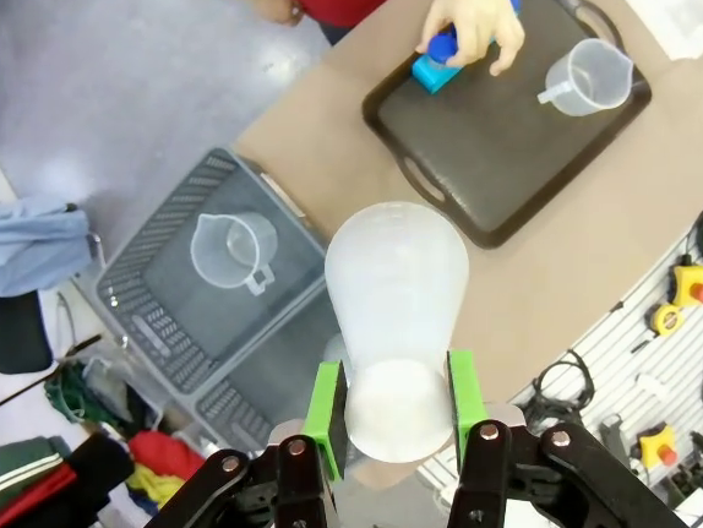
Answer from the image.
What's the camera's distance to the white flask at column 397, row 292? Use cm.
18
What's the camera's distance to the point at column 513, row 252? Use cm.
64
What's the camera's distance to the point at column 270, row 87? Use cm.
150
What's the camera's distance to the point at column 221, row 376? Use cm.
58
